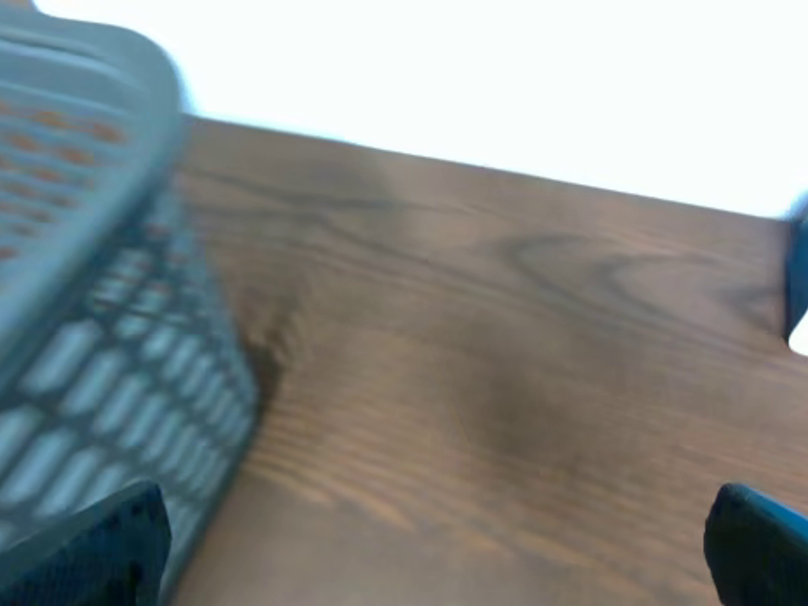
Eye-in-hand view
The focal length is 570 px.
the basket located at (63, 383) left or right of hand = Left
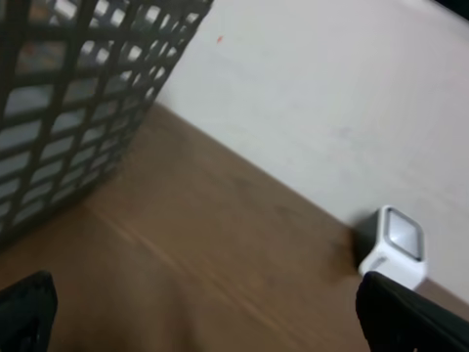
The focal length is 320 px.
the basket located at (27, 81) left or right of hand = Left
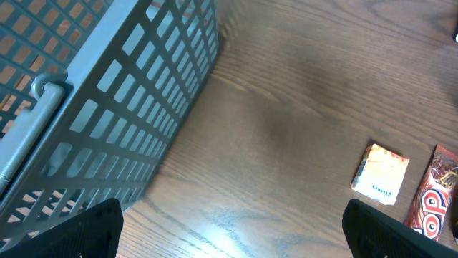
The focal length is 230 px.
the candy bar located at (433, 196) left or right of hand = Right
